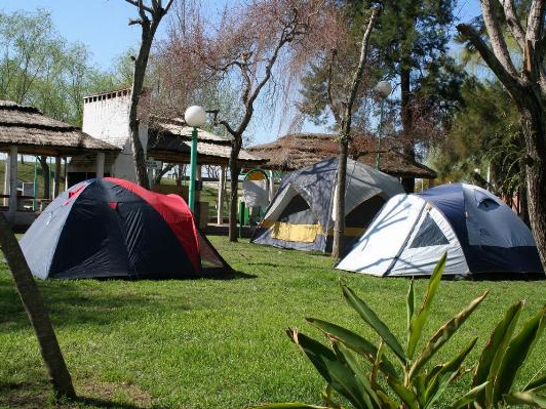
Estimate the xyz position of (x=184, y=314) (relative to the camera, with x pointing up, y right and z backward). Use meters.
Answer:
(-1.12, -0.91, -6.91)

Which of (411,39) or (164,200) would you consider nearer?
(164,200)

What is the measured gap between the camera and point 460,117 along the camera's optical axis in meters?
24.6

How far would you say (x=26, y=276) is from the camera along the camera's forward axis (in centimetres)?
392

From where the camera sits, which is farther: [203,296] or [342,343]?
[203,296]

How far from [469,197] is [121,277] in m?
6.23

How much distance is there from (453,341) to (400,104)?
20898 mm

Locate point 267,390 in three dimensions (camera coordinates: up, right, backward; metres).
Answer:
(-1.23, -0.04, -4.48)

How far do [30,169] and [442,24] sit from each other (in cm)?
2771

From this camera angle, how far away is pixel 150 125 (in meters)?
21.1

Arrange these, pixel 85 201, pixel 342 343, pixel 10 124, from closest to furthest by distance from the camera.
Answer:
1. pixel 342 343
2. pixel 85 201
3. pixel 10 124

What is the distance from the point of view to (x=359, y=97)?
20.5 metres

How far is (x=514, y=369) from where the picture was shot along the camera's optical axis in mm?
2509

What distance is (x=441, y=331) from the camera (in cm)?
273

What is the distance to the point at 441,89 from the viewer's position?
85.4 feet

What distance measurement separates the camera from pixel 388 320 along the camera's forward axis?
7038 millimetres

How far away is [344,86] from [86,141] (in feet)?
25.3

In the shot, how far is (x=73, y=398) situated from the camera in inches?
164

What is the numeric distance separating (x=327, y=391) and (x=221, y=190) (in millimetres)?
20667

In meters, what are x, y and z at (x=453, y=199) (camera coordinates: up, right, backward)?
(0.09, 3.13, -11.69)

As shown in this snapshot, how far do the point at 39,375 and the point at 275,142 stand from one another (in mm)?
20984

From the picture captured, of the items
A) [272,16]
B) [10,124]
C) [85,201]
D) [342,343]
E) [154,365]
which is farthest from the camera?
[10,124]

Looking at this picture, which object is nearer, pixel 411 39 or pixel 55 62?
pixel 411 39
